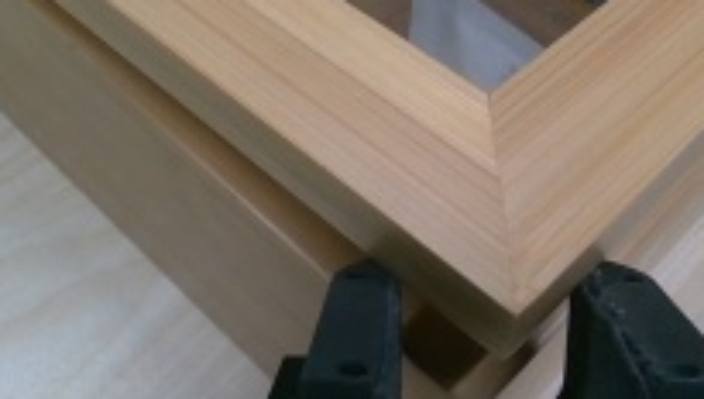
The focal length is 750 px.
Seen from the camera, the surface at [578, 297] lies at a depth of 3.6 in.
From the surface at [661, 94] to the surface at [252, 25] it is 2.2 in.
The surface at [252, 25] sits 4.1 in from the camera.
